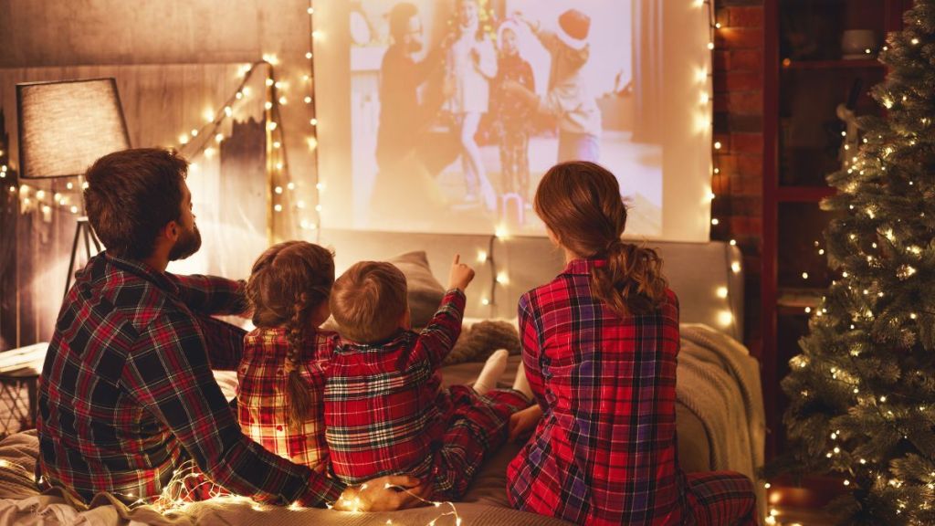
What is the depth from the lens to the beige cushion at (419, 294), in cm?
343.4
